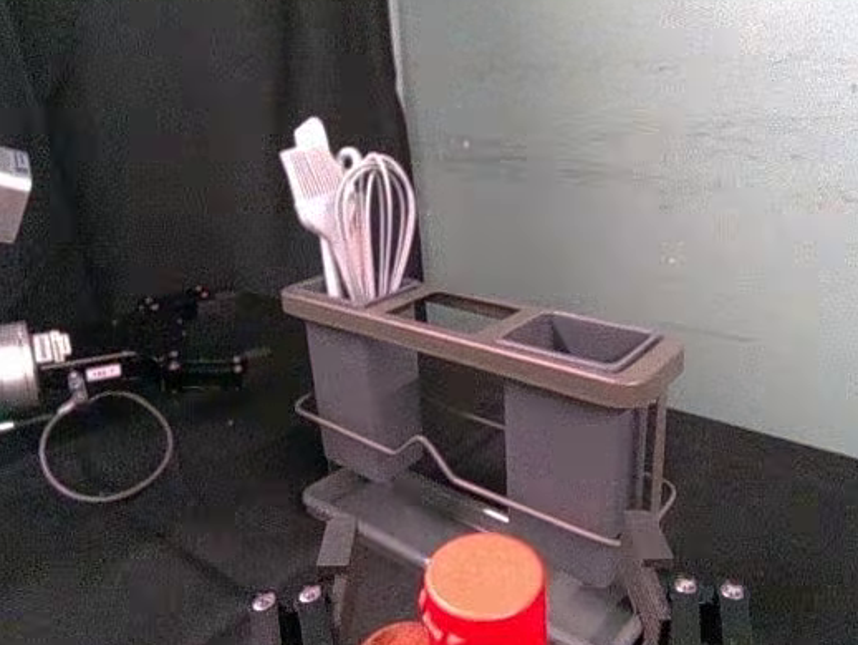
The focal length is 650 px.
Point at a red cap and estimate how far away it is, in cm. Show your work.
Pixel: (482, 601)
Endpoints: (419, 605), (545, 598)
Apparent size = sqrt((545 - 419)**2 + (605 - 598)**2) = 126 px
Actual size ~ 3.0 cm
Distance = focal length * actual size / apparent size = 650 * 3.0 / 126 = 15.5 cm
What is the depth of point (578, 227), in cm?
90.5
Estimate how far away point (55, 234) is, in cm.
80.2
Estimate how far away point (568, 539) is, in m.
0.319
